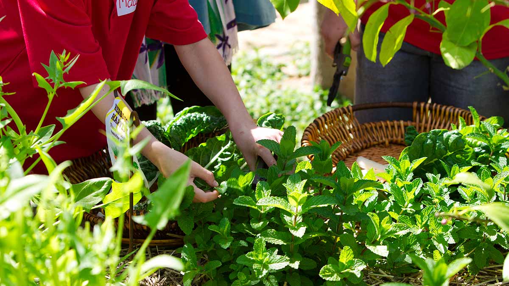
Pick the nearer of the plant label tag at (120, 133) and the pruning shears.
the plant label tag

Which is closest to the camera between the wicker basket at (377, 131) and the spot at (202, 46)?
the spot at (202, 46)

What is the direct line distance between the pruning shears at (340, 68) and the spot at (99, 81)?
0.94m

Quick one: depth of the patterned fabric scarf at (149, 71)?
2.38m

